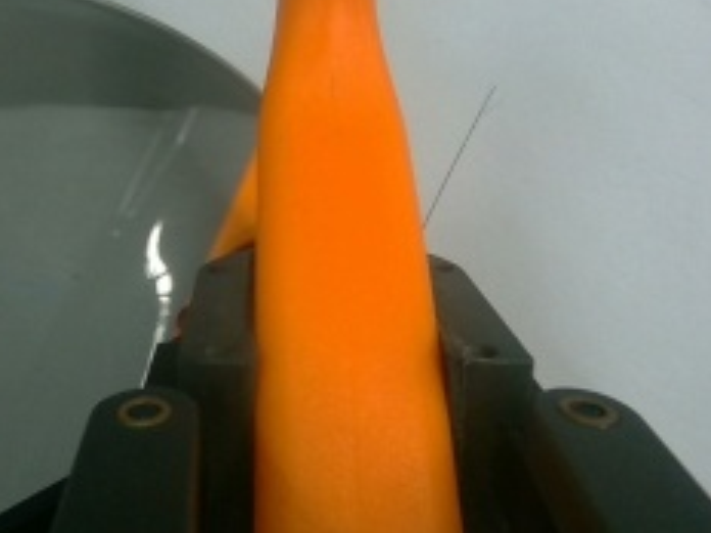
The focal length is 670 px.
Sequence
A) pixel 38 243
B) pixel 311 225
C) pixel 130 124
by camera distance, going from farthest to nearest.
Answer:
pixel 130 124 → pixel 38 243 → pixel 311 225

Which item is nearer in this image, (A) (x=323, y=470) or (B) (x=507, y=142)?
(A) (x=323, y=470)

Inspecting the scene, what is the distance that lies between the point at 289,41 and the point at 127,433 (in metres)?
0.080

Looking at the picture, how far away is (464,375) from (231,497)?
31 millimetres

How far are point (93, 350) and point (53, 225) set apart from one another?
3.5 cm

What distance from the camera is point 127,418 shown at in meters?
0.068

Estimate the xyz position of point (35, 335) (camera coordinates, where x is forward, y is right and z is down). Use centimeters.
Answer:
(14.2, -7.2, 1.6)

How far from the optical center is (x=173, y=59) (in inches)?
6.72

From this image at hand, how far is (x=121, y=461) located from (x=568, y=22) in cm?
19.6

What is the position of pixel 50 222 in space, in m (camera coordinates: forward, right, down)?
(0.156, -0.075, -0.011)

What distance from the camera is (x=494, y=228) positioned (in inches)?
6.82

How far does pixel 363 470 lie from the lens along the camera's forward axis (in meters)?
0.074

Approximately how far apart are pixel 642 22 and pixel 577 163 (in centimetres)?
6.2

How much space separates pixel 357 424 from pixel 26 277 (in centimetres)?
10.7

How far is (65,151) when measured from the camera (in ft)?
0.544

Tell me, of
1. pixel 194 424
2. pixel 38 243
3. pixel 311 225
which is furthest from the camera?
pixel 38 243

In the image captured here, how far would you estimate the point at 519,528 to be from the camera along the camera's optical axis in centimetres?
7.7

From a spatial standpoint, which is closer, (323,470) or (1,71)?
(323,470)

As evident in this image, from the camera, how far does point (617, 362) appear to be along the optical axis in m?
0.161

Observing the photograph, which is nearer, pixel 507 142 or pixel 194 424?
pixel 194 424

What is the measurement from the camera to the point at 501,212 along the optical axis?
176 mm

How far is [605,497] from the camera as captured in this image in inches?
2.41

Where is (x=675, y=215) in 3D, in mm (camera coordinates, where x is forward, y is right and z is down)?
(183, 81, -13)
